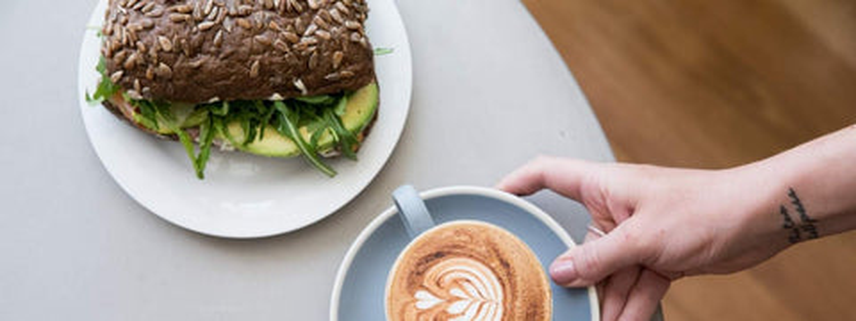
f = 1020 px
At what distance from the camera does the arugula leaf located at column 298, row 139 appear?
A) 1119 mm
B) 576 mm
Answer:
B)
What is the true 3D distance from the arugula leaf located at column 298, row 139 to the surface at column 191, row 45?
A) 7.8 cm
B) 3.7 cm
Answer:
A)
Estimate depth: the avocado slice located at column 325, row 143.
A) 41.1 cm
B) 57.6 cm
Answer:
B)
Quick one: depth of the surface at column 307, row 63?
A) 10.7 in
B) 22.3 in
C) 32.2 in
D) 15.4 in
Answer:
B)
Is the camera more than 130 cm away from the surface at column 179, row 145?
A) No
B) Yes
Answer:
A)
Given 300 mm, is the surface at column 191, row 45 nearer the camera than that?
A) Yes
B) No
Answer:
B)
